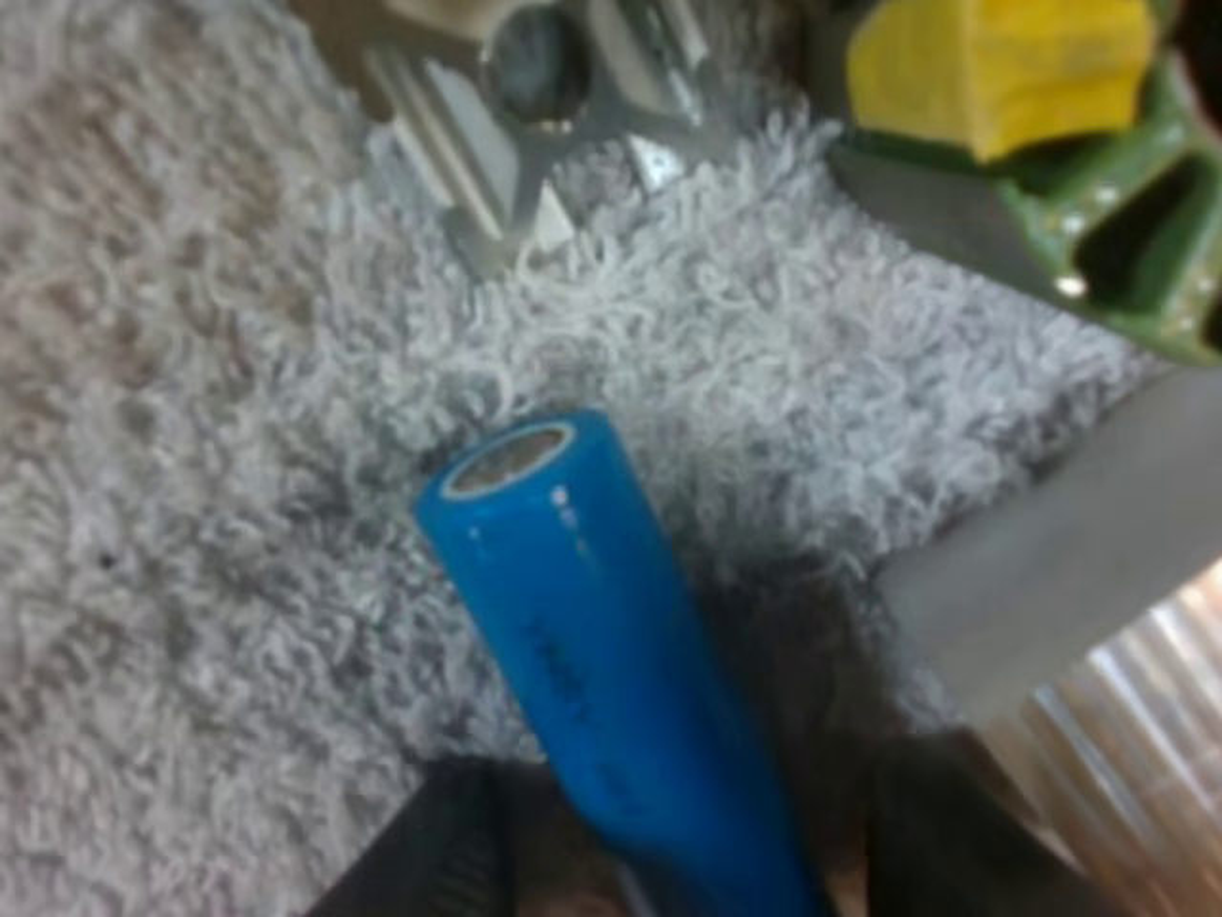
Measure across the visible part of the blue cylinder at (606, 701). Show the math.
Actual size ≈ 1.5 cm
Opposite edges: (537, 737), (714, 648)
Size in pixels = √((714 − 537)² + (737 − 648)²) = 198 px
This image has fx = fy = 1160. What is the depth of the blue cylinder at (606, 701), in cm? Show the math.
Distance from the camera = focal length × actual size / size in pixels = 1160 × 1.5 / 198 = 8.8 cm
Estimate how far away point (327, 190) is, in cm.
9.3
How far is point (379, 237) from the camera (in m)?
0.10
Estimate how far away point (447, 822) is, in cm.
9.4
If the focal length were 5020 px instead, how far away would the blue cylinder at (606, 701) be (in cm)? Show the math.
Distance from the camera = focal length × actual size / size in pixels = 5020 × 1.5 / 198 = 38.0 cm
